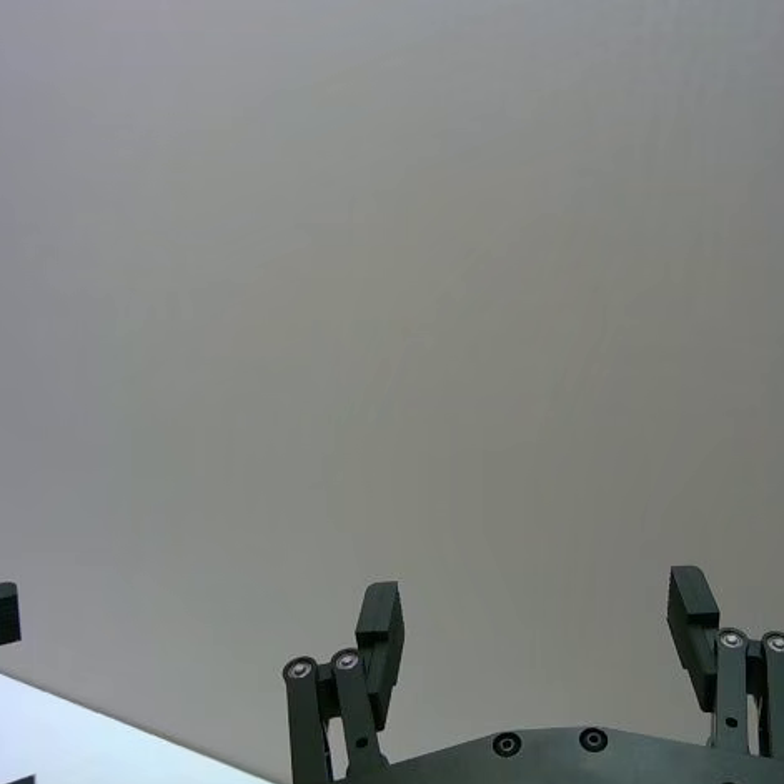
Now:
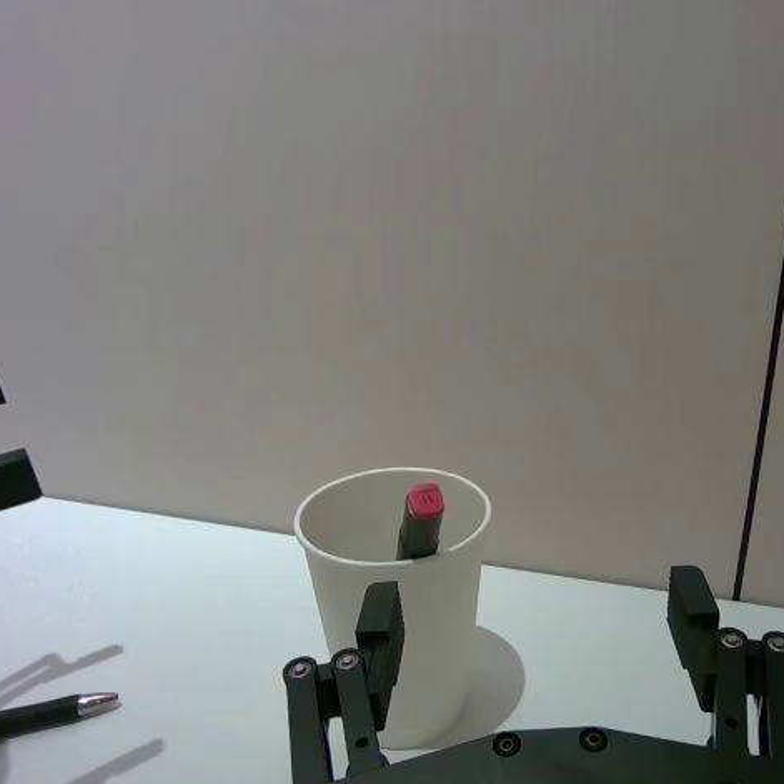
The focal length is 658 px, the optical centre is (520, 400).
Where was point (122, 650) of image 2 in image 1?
out of view
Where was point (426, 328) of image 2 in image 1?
[558, 578]
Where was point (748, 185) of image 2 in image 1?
out of view
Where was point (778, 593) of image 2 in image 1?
out of view
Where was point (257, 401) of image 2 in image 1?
[324, 625]
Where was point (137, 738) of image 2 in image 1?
out of view
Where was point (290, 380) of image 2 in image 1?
hidden
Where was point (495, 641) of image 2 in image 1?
out of view
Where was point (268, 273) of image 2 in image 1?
[373, 476]
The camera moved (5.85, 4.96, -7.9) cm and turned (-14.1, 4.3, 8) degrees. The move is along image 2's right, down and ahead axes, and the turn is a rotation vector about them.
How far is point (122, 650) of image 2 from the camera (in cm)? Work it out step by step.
Same point in image 1: out of view, so can't triangulate
Estimated depth ~ 38.1 cm
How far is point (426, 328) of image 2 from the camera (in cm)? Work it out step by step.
Same point in image 1: (558, 578)
Lens distortion: small
Without the rotation = (558, 578) rotated by (14.1, -4.3, -8) degrees = (520, 409)
Parallax in x = 520 - 426 = 94 px
Pixels from centre = 520 - 520 = 0 px
Depth = (focal length * move right - pixels from centre * move ahead) / parallax = (658 * 5.85 - 0 * (-7.9)) / 94 = (3849.3 - 0) / 94 = 3849.3 / 94 = 41.0 cm
